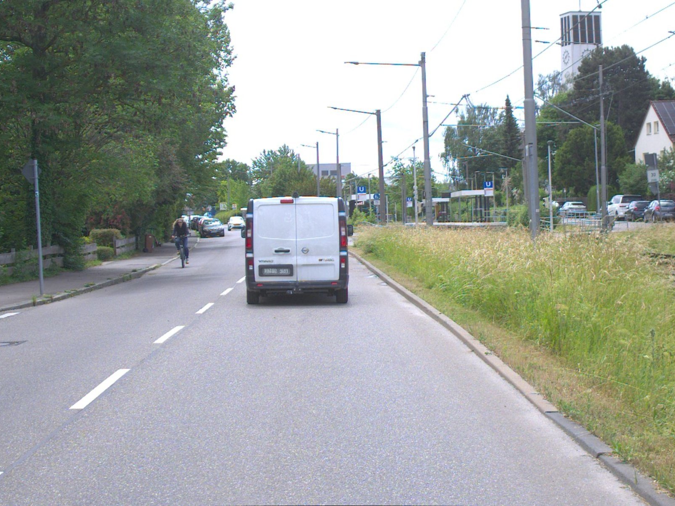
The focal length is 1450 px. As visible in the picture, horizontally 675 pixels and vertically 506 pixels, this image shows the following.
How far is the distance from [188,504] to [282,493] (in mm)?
579

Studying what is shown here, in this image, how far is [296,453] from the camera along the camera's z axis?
9.39 meters

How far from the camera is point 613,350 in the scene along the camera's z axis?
42.9ft

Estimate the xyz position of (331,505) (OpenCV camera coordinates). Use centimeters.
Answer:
(-3, 133, 767)

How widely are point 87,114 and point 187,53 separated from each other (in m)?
3.56

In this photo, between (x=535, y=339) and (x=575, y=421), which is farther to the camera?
(x=535, y=339)

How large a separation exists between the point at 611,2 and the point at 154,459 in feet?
92.6

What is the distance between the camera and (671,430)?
1007 centimetres

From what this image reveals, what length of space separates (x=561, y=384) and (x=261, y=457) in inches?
153

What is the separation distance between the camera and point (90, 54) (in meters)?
45.2

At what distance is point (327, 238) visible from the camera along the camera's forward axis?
24.9 meters

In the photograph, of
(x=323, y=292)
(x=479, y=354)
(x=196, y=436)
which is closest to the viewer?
(x=196, y=436)

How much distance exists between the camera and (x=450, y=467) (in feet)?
29.2

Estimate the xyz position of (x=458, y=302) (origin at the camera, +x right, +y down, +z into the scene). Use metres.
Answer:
(1.97, 0.80, 23.62)

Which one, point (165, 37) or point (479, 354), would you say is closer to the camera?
point (479, 354)

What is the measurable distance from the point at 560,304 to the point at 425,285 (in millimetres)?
14260

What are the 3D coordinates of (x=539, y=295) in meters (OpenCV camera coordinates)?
(2.42, 0.51, 17.35)

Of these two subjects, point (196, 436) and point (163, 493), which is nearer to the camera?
point (163, 493)

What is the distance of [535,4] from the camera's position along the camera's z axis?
35.2 metres

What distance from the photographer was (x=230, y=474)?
8.59 meters

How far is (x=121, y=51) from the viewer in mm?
40033

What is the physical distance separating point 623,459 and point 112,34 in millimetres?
37927

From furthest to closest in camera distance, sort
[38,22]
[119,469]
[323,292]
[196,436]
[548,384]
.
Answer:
[38,22] > [323,292] > [548,384] > [196,436] > [119,469]
